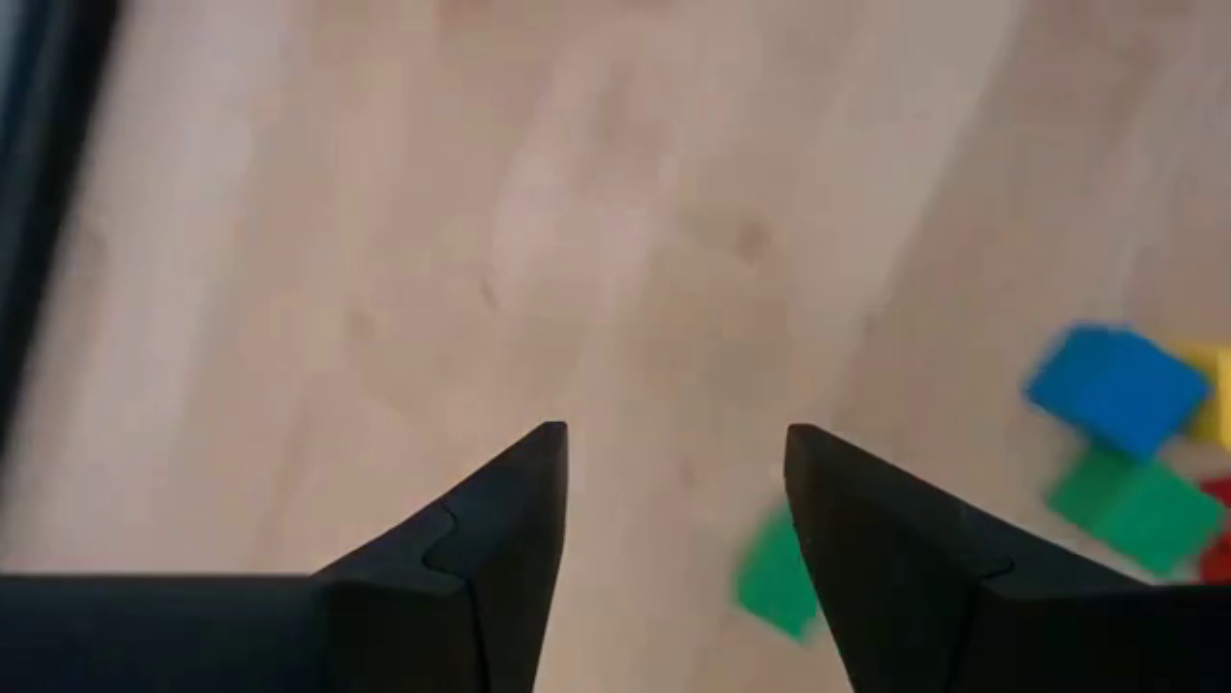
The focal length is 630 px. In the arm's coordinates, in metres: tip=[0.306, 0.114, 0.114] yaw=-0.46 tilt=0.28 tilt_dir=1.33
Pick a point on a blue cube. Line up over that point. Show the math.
Blue cube: at (1112, 385)
Where the gripper would land: (669, 380)
Gap right in the picture ≈ 0.135 m
Gap up in the picture ≈ 0.003 m
Picture right, in the arm's axes = (cos(yaw), sin(yaw)) = (cos(-0.46), sin(-0.46)) = (0.896, -0.444)
Picture up, in the arm's axes = (-sin(yaw), cos(yaw)) = (0.444, 0.896)
Move = gap right × picture right + gap up × picture up = 0.135 × (0.896, -0.444) + 0.003 × (0.444, 0.896) = (0.122, -0.057) m
Target = tip + move = (0.306, 0.114) + (0.122, -0.057) = (0.428, 0.057) m
Length of the move = √(0.122² + (-0.057)²) = 0.135 m
Lined up before moving (within 0.02 m)? 0.135 ≥ 0.02, so no
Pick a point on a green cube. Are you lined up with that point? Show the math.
Green cube: at (1122, 497)
Where the gripper would land: (669, 380)
Gap right in the picture ≈ 0.140 m
Gap up in the picture ≈ -0.032 m
Picture right, in the arm's axes = (cos(yaw), sin(yaw)) = (cos(-0.46), sin(-0.46)) = (0.896, -0.444)
Picture up, in the arm's axes = (-sin(yaw), cos(yaw)) = (0.444, 0.896)
Move = gap right × picture right + gap up × picture up = 0.140 × (0.896, -0.444) + (-0.032) × (0.444, 0.896) = (0.111, -0.091) m
Target = tip + move = (0.306, 0.114) + (0.111, -0.091) = (0.417, 0.023) m
Length of the move = √(0.111² + (-0.091)²) = 0.144 m
Lined up (within 0.02 m)? 0.144 ≥ 0.02, so no
